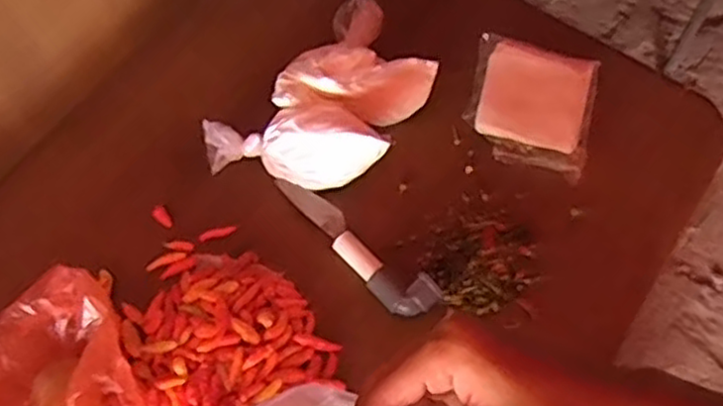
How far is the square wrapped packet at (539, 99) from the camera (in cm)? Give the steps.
Opposite edges: (471, 92), (590, 123)
True size ≈ 13.0 cm
Size in pixels = √((590 - 471)² + (123 - 92)²) = 123 px
Focal length ≈ 730 px
Distance from the camera = focal length · true size / size in pixels = 730 · 13.0 / 123 = 77.2 cm
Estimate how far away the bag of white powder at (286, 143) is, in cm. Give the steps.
Opposite edges: (209, 168), (390, 142)
True size ≈ 18.2 cm
Size in pixels = √((390 - 209)² + (168 - 142)²) = 183 px
Distance from the camera = focal length · true size / size in pixels = 730 · 18.2 / 183 = 72.6 cm
